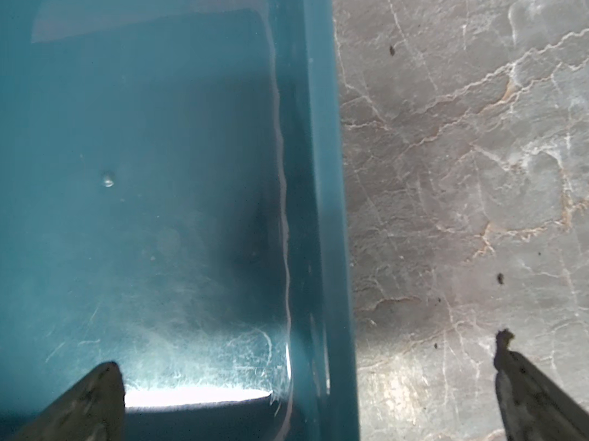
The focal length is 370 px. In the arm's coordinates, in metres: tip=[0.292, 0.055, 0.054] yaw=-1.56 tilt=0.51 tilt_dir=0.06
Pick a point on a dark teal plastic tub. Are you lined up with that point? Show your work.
Dark teal plastic tub: at (66, 170)
Spot straight below the gripper: (310, 338)
Error right in the picture ≈ -0.094 m
Error up in the picture ≈ 0.057 m
Picture right, in the arm's axes = (cos(yaw), sin(yaw)) = (cos(-1.56), sin(-1.56)) = (0.011, -1.000)
Picture up, in the arm's axes = (-sin(yaw), cos(yaw)) = (1.000, 0.011)
Move = error right × picture right + error up × picture up = -0.094 × (0.011, -1.000) + 0.057 × (1.000, 0.011) = (0.056, 0.095) m
Target = tip + move = (0.292, 0.055) + (0.056, 0.095) = (0.348, 0.150) m
Length of the move = √(0.056² + 0.095²) = 0.110 m
Lined up (within 0.02 m)? 0.110 ≥ 0.02, so no
